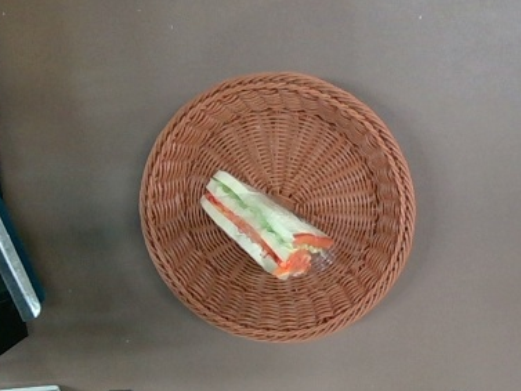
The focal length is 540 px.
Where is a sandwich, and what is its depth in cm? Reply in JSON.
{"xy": [285, 245], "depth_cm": 51.0}
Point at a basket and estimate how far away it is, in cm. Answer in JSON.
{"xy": [295, 137], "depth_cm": 58.8}
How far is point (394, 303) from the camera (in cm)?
65.2
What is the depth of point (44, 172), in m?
0.614
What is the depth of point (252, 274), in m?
0.631
